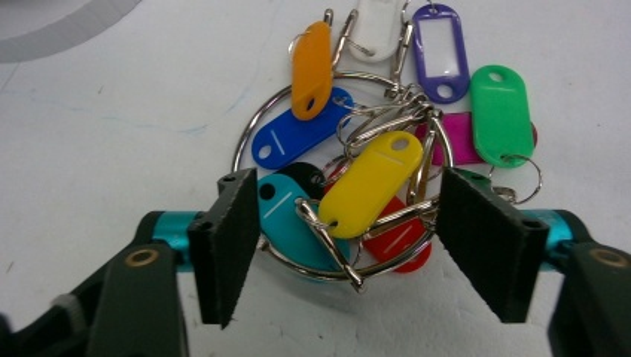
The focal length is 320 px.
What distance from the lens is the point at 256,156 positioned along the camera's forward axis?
5.36 inches

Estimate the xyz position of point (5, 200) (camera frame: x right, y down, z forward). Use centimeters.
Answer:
(-14.2, 1.0, 14.8)

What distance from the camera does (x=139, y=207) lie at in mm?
139

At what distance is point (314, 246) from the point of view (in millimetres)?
117

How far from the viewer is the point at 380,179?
4.42 inches

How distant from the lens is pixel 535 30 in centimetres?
14.1

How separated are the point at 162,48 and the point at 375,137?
0.385 ft

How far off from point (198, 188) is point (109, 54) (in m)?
0.091

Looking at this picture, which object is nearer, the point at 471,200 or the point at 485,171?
the point at 471,200

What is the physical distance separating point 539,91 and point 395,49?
6.2cm

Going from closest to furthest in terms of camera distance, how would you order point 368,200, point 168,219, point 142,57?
point 168,219 → point 368,200 → point 142,57

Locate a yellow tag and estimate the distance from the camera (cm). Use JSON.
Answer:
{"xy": [371, 182], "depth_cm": 11.3}

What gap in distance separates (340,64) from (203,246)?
10.9 centimetres

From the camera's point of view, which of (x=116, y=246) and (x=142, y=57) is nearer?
(x=116, y=246)

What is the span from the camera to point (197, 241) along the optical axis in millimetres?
67

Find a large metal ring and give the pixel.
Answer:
(240,145)

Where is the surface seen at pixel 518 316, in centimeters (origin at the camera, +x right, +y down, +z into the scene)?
(4.3, 2.9, 6.8)

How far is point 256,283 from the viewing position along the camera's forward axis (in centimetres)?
12.5

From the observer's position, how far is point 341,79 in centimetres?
14.4
